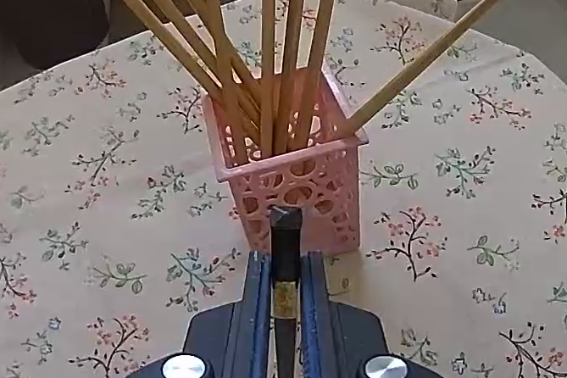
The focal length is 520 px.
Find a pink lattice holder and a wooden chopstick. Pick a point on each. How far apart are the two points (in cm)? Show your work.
Pink lattice holder: at (319, 177), depth ≈ 27.4 cm
Wooden chopstick: at (366, 112), depth ≈ 24.8 cm
Gap in the image plane ≈ 3.9 cm
Depth gap = 27.4 - 24.8 = 2.6 cm
Straight-line distance = sqrt(gap in the image plane^2 + depth gap^2) = sqrt(3.9^2 + 2.6^2) = 4.7 cm
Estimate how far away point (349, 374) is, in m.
0.081
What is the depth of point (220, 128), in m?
0.294
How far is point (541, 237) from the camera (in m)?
0.321
